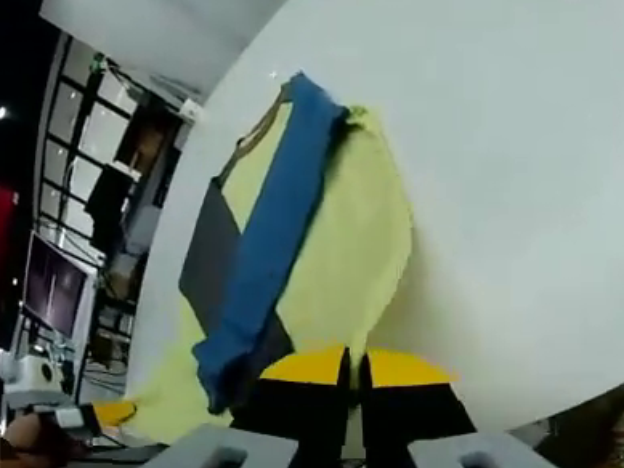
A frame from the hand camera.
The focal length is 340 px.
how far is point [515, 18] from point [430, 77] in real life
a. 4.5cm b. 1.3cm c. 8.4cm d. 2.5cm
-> c
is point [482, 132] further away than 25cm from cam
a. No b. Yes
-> a
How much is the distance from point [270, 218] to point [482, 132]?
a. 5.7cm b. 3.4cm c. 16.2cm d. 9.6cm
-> c
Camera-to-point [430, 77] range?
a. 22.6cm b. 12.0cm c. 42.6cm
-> a
